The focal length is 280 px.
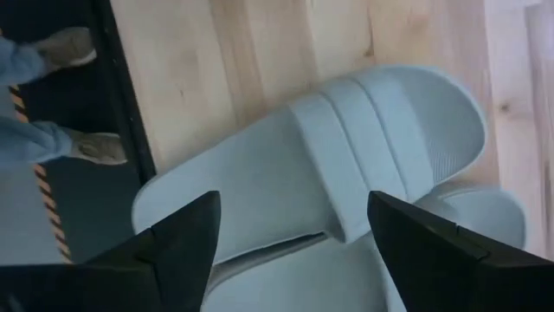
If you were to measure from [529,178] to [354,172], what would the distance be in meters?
0.18

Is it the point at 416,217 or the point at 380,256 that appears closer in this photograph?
the point at 416,217

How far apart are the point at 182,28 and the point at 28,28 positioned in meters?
1.13

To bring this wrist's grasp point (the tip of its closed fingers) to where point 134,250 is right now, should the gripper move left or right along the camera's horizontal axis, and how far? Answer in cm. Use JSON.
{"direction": "left", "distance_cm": 4.3}

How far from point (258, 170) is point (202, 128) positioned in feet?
0.19

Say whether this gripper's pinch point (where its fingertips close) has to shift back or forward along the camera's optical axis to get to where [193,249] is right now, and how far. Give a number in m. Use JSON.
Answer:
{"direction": "back", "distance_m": 0.030}

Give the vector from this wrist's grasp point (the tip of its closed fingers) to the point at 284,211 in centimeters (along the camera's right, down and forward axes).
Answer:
(-0.5, 2.3, 9.7)

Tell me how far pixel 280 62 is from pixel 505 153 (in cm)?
20.0

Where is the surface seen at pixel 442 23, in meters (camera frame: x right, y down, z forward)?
(0.127, -0.099, 0.213)

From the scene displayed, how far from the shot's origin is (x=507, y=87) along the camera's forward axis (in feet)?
0.73

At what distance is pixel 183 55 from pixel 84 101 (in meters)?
1.05

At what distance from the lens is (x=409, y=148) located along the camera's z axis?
177 millimetres

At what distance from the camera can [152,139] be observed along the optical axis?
0.717 feet

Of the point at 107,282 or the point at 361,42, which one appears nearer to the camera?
the point at 107,282

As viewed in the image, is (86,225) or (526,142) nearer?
(526,142)

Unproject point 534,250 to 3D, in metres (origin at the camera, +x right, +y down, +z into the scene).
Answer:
(0.226, 0.084, 0.245)

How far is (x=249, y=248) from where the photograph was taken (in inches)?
8.42

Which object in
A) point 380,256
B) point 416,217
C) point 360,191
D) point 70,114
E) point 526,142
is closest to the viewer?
point 416,217

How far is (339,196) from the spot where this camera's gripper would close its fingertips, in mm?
63

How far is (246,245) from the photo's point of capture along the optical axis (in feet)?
0.70

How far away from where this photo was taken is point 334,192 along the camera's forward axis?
0.542 ft

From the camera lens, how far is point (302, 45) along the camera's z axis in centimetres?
21.3

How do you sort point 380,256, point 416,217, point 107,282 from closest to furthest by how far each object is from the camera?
point 107,282 → point 416,217 → point 380,256

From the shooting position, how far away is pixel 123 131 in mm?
215

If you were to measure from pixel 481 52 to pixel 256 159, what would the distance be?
0.635 feet

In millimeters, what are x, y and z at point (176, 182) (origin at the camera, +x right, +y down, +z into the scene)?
(-70, 20, 198)

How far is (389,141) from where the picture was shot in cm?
17.3
